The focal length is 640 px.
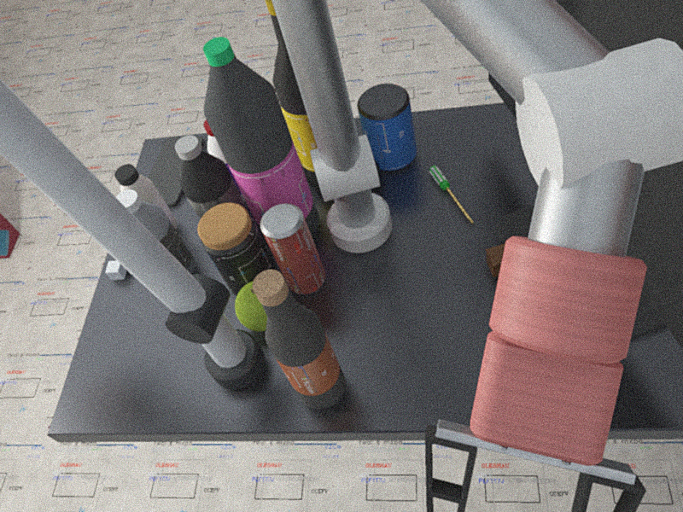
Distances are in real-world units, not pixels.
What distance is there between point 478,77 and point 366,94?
4.316ft

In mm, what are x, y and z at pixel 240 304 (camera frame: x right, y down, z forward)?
(-127, 60, 801)

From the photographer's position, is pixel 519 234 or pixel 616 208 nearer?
pixel 616 208

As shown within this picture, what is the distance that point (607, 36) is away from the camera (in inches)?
22.56

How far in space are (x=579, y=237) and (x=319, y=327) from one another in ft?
1.220

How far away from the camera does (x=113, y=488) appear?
1517 millimetres

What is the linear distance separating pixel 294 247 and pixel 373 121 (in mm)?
226

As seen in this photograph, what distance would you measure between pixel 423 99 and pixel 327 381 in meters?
1.544

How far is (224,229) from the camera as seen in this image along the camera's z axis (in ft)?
2.561

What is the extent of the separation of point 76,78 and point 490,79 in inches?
83.15

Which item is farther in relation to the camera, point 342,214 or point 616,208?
point 342,214

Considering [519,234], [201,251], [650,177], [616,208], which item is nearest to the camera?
[616,208]

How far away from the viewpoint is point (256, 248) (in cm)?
80.6

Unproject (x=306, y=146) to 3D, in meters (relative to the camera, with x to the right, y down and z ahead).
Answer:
(-0.049, -0.152, 0.889)

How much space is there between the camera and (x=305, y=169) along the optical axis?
943 millimetres

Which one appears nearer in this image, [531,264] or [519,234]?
[531,264]

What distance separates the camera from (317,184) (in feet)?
3.133

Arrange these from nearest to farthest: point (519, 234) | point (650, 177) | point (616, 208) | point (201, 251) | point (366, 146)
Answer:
point (616, 208)
point (650, 177)
point (366, 146)
point (519, 234)
point (201, 251)

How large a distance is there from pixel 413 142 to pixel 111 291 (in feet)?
1.606

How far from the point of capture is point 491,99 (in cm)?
202.6

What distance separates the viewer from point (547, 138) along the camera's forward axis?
32.9 cm

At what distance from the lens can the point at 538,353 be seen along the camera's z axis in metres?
0.344

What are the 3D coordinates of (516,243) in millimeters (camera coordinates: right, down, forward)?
(93, -7, 340)
